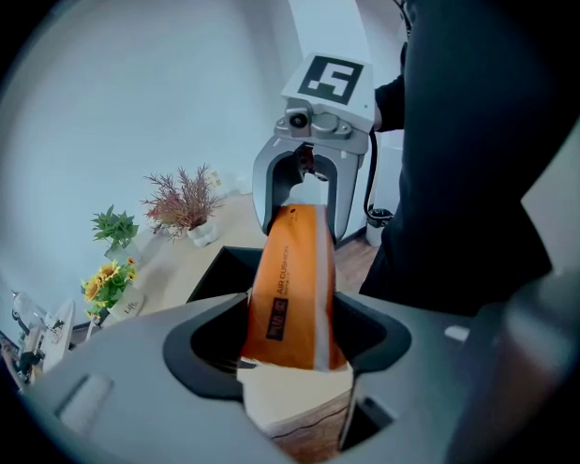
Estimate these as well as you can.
From the camera's point of view, which is nearer: the surface at column 304, row 299 or the surface at column 326, row 153? -> surface at column 304, row 299
how far away is the surface at column 329, row 352 from the camera in this shot
In inches, please. Leave out the unit. -> 2.5
Judging by depth only, is the surface at column 317, row 335 nearer to the viewer than the surface at column 321, row 256? Reply YES or NO. -> YES.
